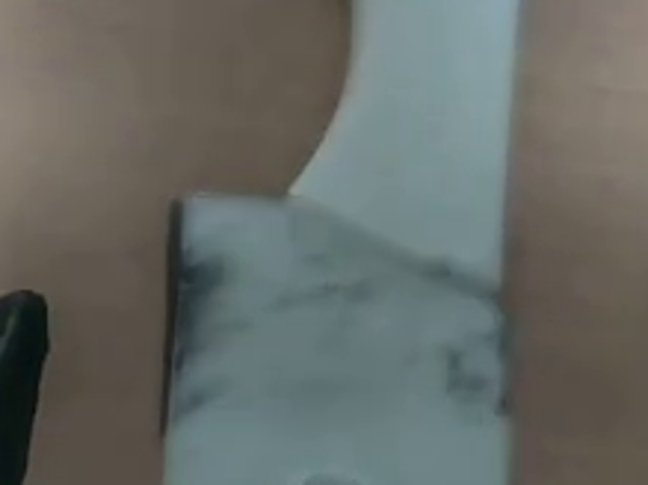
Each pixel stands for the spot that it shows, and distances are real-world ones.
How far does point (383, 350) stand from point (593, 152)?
5.1cm

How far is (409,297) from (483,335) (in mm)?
11

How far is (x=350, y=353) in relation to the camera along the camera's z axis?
0.124 m

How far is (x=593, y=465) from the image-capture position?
137mm

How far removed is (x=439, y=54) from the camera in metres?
0.131

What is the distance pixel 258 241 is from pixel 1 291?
40mm

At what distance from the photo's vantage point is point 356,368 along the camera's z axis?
12.4 cm

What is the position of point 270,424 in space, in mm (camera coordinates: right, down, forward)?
(-7, 23, 121)

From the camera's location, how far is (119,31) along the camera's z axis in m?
0.153

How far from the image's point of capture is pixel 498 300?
12.8 centimetres

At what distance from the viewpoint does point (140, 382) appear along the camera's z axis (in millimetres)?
137

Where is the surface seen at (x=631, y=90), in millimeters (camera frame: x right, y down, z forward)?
(48, -24, 155)

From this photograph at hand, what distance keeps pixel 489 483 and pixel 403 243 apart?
0.108 ft

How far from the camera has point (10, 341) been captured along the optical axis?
0.365 ft

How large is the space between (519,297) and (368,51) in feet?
0.137

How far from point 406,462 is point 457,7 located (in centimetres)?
6.0

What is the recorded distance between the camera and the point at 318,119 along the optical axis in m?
0.151

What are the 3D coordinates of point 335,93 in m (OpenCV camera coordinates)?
(0.002, -0.022, 0.152)
